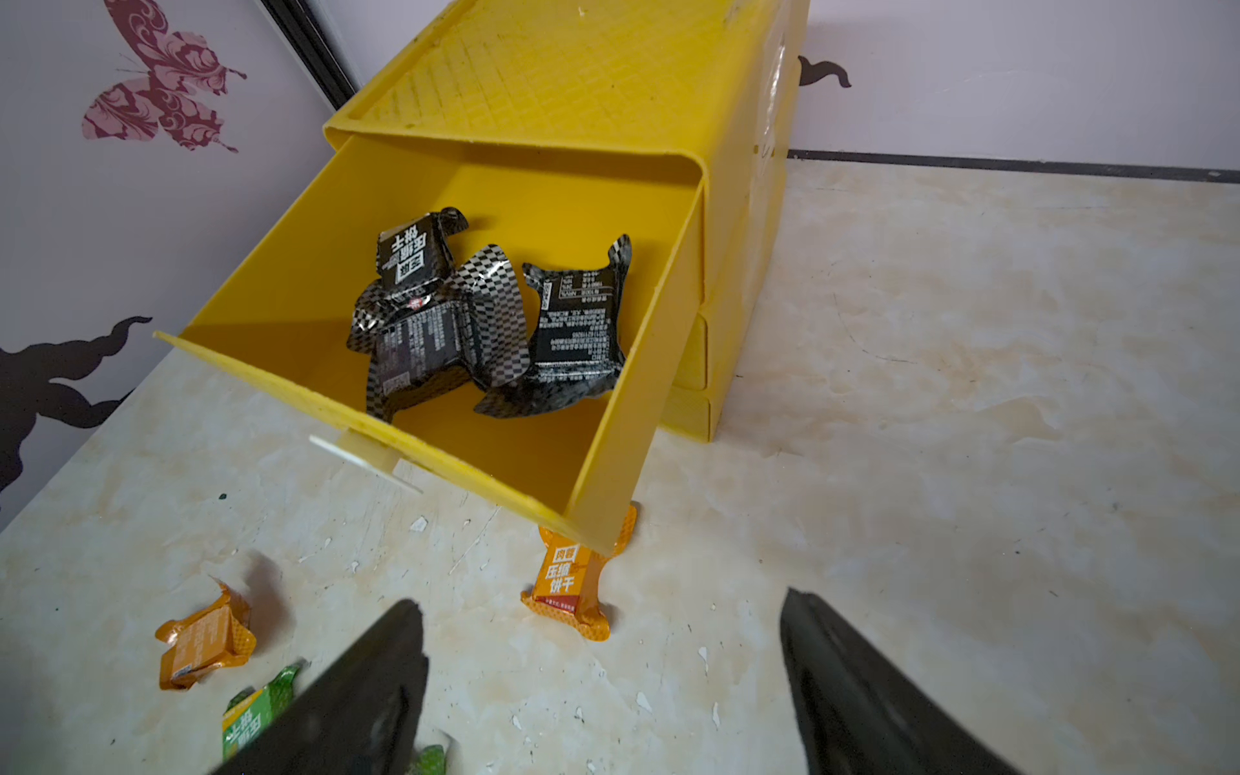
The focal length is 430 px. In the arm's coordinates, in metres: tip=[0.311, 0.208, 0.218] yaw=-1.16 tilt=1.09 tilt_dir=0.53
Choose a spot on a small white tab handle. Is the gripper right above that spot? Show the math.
Small white tab handle: at (355, 447)
Going straight down, the gripper lands at: (683, 671)
Gap right in the image ≈ -0.085 m
Gap up in the image ≈ 0.049 m
Image right, in the arm's axes = (cos(yaw), sin(yaw)) = (cos(-1.16), sin(-1.16)) = (0.399, -0.917)
Image up, in the arm's axes = (-sin(yaw), cos(yaw)) = (0.917, 0.399)
Move = gap right * image right + gap up * image up = -0.085 * (0.399, -0.917) + 0.049 * (0.917, 0.399) = (0.011, 0.097) m
Target = tip + move = (0.311, 0.208) + (0.011, 0.097) = (0.322, 0.305) m
Distance to move = sqrt(0.011^2 + 0.097^2) = 0.098 m
Lined up (within 0.02 m)? 0.098 >= 0.02, so no
